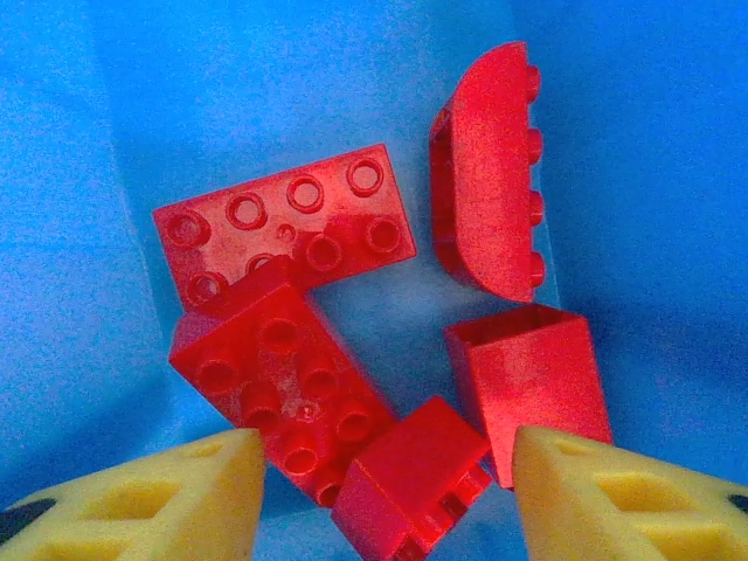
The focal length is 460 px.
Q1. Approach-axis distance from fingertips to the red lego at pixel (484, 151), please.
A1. about 5 cm

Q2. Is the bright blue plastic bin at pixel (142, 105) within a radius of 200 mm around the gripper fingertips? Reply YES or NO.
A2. YES

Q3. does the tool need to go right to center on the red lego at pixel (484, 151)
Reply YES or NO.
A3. YES

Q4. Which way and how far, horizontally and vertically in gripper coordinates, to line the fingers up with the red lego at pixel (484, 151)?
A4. 2 cm to the right, 5 cm up

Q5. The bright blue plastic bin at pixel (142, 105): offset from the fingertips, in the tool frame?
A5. 7 cm to the left, 6 cm up, 7 cm forward

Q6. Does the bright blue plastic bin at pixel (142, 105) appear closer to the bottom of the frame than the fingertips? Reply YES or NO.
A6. NO

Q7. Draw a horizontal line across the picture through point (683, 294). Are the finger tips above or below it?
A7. below

